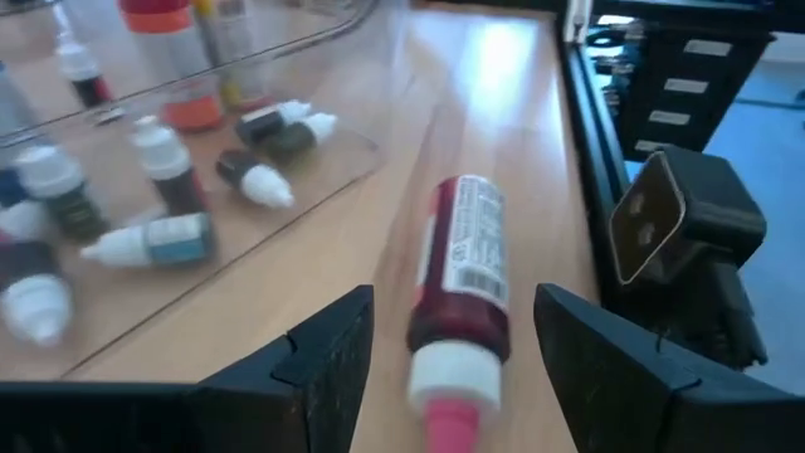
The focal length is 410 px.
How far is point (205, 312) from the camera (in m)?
0.166
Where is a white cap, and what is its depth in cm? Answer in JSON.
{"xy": [38, 310], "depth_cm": 14.3}
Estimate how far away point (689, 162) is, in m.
0.151
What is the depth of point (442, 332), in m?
0.130
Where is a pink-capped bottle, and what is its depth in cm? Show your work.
Pixel: (459, 346)
Opposite edges: (411, 313), (506, 313)
Apparent span = 506 - 411 = 95 px
True span ≈ 3.1 cm
Distance = focal length * true span / apparent span = 410 * 3.1 / 95 = 13.4 cm
